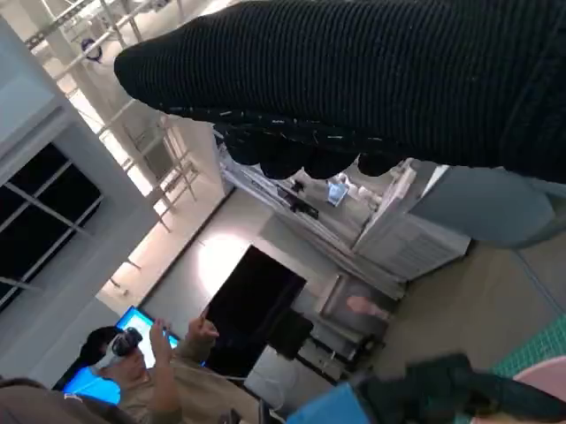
**Compute the norm of the vector from the point at column 190, row 356 to the person at column 133, row 372.**
0.20 metres.

**Please determine whether the point at column 190, row 356 is closer to the camera than the point at column 534, row 378. Reply YES or NO.**
NO.

**i need the depth for the person at column 133, row 372**
1.21 metres.

